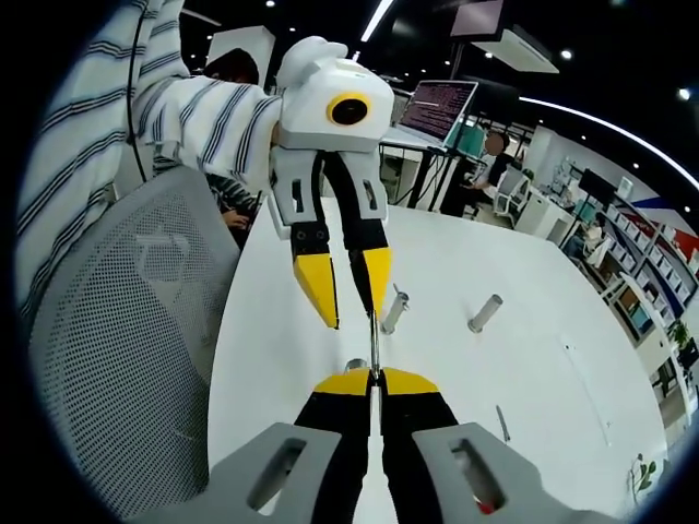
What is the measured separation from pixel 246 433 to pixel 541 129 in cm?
663.8

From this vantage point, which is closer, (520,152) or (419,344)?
(419,344)

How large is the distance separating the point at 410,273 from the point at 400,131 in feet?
1.963

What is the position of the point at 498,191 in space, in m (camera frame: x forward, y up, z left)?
(2.140, 0.829, -1.466)

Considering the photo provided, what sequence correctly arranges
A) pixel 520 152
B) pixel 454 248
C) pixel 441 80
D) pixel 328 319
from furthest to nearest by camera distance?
1. pixel 520 152
2. pixel 441 80
3. pixel 454 248
4. pixel 328 319

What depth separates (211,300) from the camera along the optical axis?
257 millimetres

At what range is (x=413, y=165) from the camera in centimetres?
196.5

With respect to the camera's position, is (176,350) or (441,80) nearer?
(176,350)

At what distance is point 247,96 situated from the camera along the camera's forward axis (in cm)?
16.1

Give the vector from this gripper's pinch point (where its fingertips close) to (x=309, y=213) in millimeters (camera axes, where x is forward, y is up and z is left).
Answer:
(15, 96, 39)

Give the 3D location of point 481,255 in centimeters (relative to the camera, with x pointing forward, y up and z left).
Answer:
(50.0, 2.7, -27.5)

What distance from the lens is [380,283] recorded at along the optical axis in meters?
0.151

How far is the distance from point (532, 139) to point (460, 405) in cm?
639.5

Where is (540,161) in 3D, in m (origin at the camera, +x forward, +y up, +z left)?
(3.900, 2.531, -4.174)

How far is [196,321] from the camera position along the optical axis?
0.219m

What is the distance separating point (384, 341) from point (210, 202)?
0.305 meters

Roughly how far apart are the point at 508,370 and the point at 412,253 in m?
0.270

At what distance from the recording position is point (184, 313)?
201 millimetres

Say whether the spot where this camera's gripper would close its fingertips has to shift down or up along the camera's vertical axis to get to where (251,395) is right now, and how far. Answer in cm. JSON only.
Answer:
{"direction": "down", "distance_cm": 6.2}

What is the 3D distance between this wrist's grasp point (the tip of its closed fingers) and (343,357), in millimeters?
124

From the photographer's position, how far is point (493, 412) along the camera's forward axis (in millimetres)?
209

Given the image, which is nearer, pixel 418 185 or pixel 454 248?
pixel 454 248

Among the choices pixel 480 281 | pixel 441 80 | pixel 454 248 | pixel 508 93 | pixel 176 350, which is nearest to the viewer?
pixel 176 350

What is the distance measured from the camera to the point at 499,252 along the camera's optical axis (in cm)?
54.4

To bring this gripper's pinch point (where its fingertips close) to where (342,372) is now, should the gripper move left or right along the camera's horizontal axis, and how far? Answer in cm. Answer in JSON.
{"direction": "left", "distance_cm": 2.7}

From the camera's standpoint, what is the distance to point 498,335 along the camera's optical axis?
0.312m
